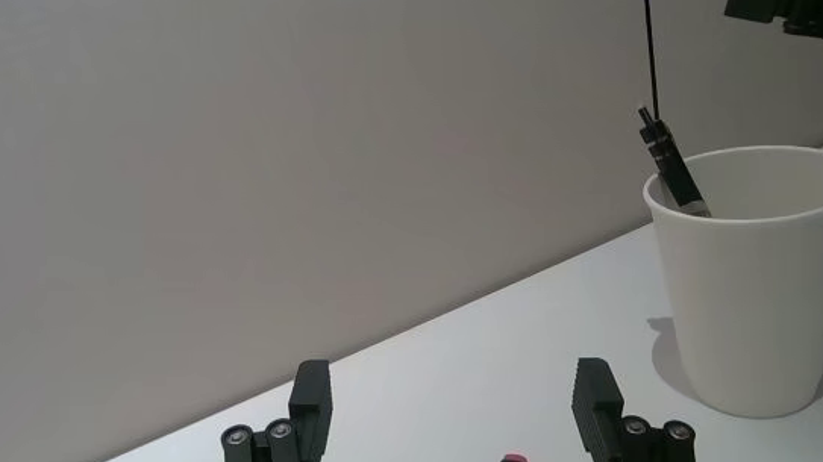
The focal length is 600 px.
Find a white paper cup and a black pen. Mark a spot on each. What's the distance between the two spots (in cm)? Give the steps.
White paper cup: at (752, 271), depth ≈ 24.6 cm
Black pen: at (657, 135), depth ≈ 28.7 cm
Gap across the image ≈ 6.9 cm
Depth gap = 28.7 − 24.6 = 4.1 cm
Straight-line distance = √(gap across the image² + depth gap²) = √(6.9² + 4.1²) = 8.0 cm
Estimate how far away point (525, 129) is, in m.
0.432
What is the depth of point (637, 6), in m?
0.435
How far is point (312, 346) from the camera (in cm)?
42.1
